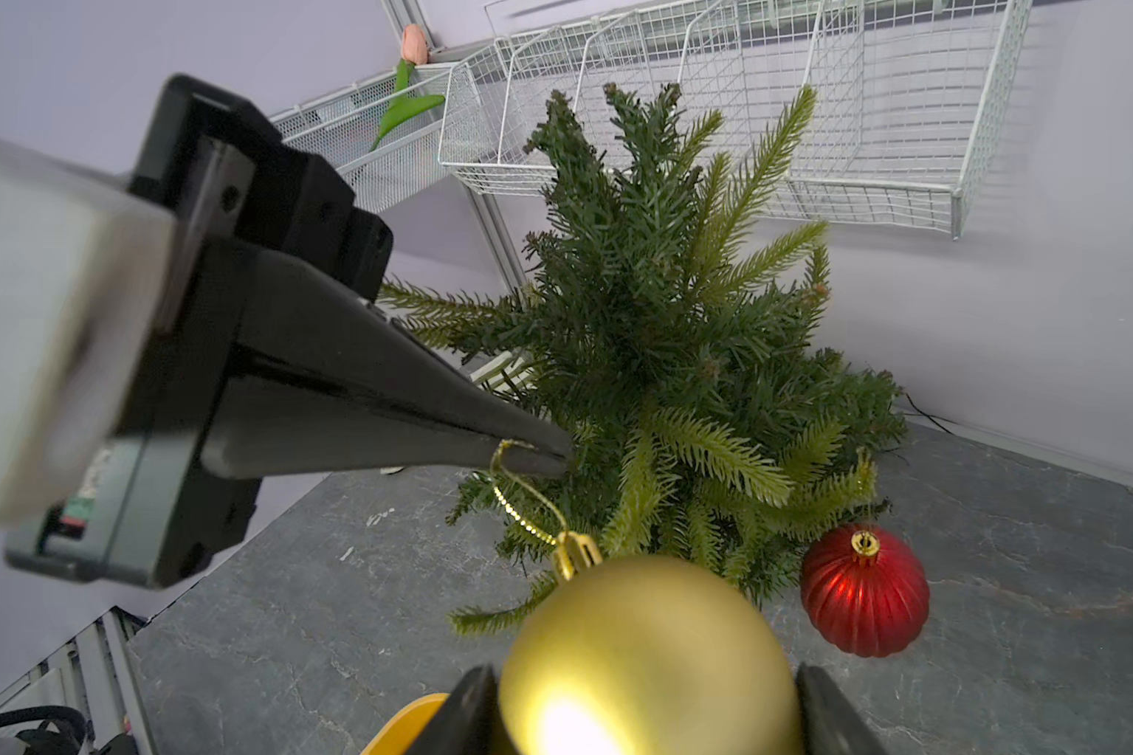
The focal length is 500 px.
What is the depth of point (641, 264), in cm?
21.9
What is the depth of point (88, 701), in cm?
56.1
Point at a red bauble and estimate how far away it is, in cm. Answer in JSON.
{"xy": [862, 573], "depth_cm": 21.7}
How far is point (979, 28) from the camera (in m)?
0.34
